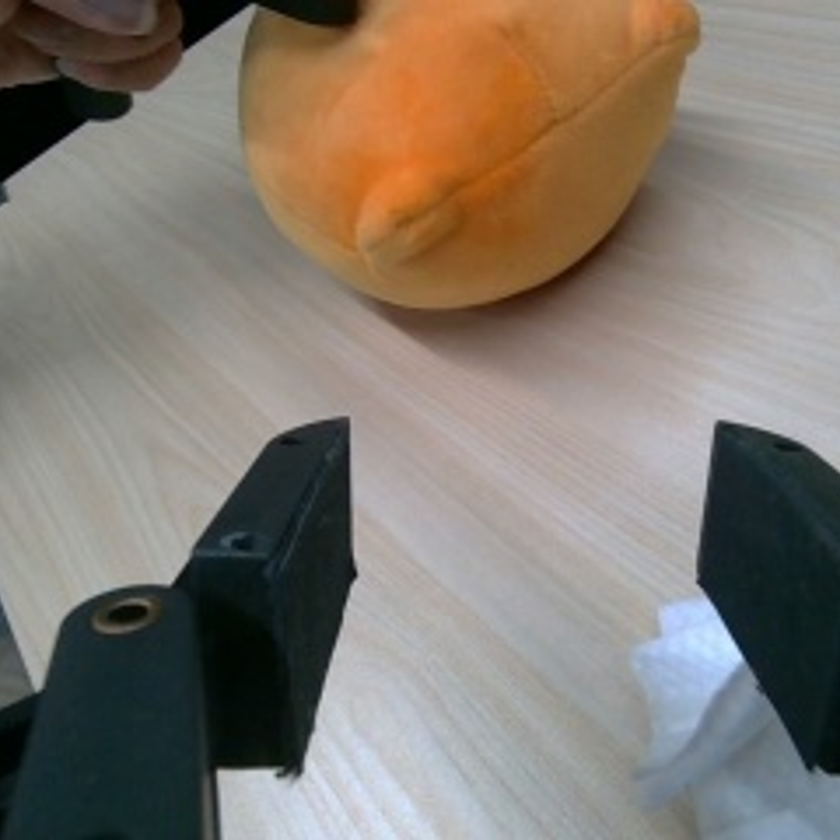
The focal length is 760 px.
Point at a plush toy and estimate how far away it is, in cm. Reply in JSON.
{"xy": [456, 124], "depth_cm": 18.9}
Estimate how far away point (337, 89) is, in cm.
19.9
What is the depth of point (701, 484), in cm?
18.8
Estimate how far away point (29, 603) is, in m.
0.25
